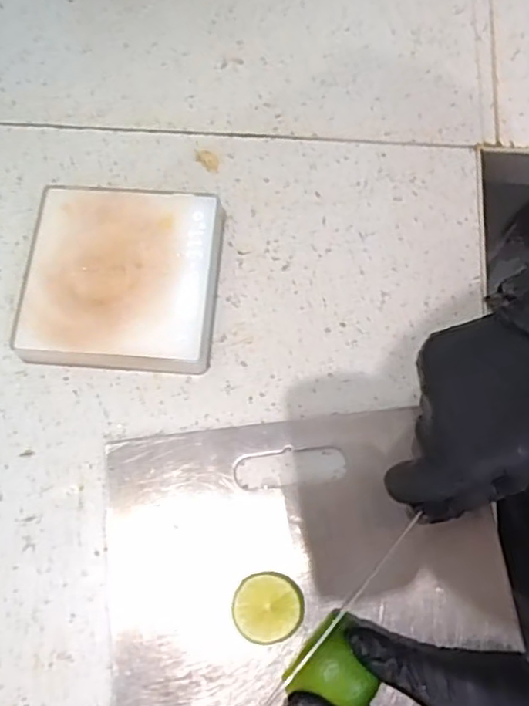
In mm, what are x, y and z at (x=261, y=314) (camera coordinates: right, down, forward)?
(-2, -26, 418)

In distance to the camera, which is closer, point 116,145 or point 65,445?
point 65,445

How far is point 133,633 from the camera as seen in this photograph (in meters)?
0.350

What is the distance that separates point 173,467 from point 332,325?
140 mm

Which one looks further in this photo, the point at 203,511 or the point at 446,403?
the point at 203,511

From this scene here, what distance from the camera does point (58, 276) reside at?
40.5 cm

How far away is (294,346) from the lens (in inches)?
16.16

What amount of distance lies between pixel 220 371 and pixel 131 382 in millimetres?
58

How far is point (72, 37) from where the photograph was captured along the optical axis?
1.606ft

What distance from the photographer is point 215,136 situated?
0.464 meters

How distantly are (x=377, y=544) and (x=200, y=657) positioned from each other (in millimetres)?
120

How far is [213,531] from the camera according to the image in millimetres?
372

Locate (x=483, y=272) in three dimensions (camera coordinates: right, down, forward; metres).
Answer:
(0.150, -0.055, 0.426)

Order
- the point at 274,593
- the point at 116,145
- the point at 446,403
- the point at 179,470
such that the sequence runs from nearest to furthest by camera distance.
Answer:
the point at 446,403 → the point at 274,593 → the point at 179,470 → the point at 116,145

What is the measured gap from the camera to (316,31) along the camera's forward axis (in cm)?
49.1

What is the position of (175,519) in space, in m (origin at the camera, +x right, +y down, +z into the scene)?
(-0.054, 0.101, 0.374)

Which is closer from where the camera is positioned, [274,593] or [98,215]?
[274,593]

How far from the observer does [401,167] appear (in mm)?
453

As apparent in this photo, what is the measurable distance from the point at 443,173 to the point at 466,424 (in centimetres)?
23.0

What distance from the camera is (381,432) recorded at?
1.277 ft

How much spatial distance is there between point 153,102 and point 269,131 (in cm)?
9.2

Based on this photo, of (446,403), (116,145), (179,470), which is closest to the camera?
(446,403)

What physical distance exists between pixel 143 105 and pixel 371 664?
405 millimetres
